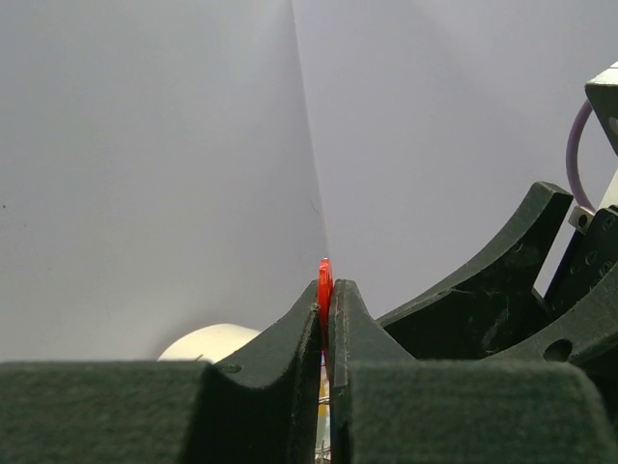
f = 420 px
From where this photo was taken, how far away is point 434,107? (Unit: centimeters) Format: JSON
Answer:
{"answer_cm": 80.4}
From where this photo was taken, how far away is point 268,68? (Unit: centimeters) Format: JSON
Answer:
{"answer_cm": 88.8}
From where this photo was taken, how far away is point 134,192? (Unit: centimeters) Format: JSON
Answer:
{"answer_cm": 67.3}
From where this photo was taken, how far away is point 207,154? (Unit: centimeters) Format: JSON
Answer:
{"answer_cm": 77.3}
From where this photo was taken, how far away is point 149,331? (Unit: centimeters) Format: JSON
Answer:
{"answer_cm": 69.7}
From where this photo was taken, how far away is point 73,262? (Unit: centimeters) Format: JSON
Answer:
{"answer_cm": 61.1}
